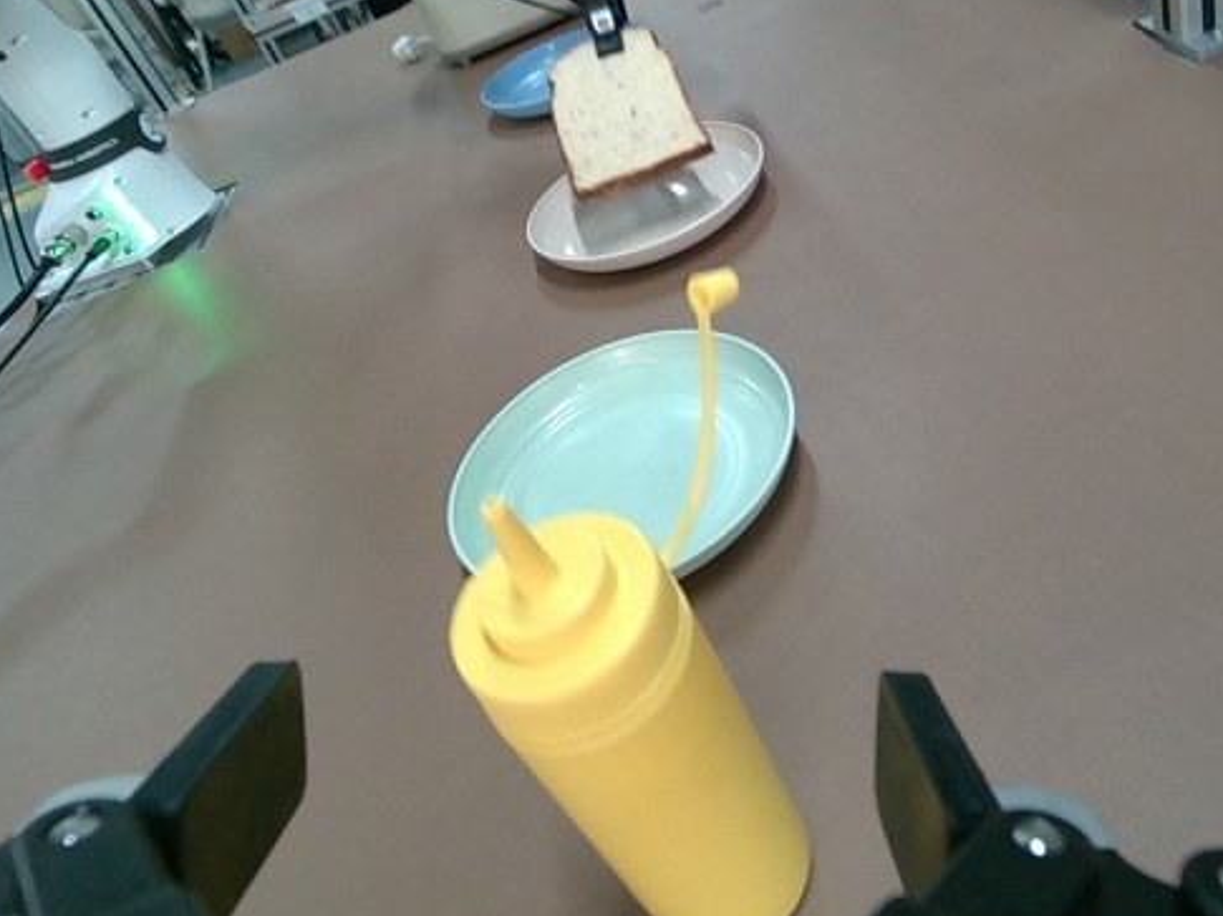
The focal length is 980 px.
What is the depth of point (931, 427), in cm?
49.5
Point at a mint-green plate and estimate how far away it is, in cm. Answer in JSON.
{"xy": [598, 435], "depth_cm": 57.0}
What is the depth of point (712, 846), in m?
0.300
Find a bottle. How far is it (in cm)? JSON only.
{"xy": [583, 649], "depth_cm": 24.5}
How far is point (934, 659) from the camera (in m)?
0.391
